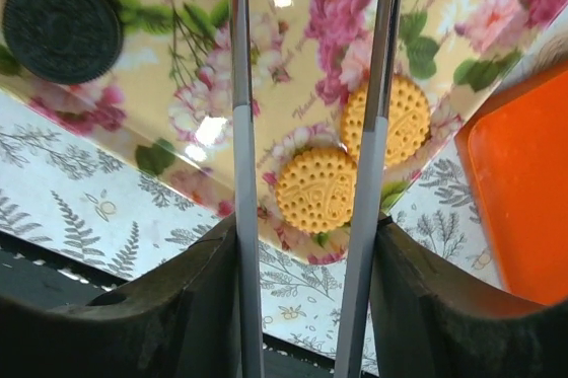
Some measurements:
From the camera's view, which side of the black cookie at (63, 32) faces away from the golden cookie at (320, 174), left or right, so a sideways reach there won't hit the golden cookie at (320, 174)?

left

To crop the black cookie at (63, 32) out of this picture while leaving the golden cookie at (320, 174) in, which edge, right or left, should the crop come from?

left

